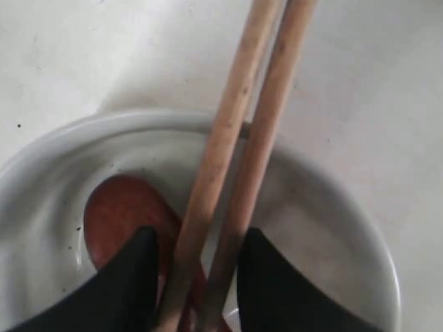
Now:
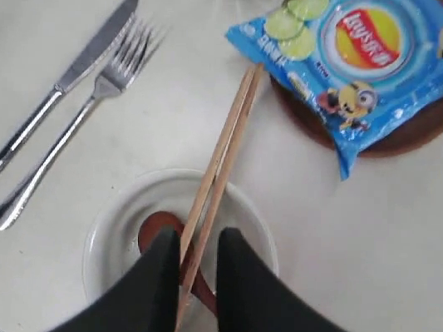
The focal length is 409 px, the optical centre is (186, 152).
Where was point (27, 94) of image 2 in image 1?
out of view
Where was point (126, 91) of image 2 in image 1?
out of view
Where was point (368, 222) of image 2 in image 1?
out of view
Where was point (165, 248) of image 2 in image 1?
on the gripper
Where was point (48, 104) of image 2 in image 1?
out of view
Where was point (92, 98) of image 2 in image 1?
out of view
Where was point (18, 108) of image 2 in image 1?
out of view
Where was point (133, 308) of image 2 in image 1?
on the gripper
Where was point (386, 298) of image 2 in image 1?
out of view
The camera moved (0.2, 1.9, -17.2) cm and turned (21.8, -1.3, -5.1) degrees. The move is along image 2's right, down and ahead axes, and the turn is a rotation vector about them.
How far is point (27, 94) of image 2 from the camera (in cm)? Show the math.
Same point in image 1: out of view, so can't triangulate
Depth ≈ 34.2 cm
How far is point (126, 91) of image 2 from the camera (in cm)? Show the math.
Same point in image 1: out of view, so can't triangulate
Depth ≈ 33.6 cm
